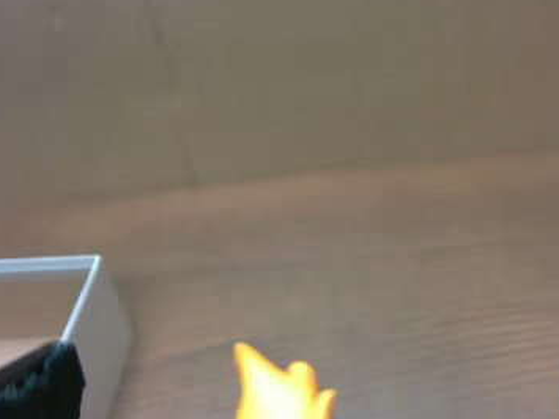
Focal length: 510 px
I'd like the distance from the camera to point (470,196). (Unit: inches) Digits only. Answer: 23.7
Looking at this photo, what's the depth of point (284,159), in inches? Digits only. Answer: 26.1
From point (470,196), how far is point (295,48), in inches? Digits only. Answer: 10.7
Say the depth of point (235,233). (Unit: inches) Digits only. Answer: 23.6
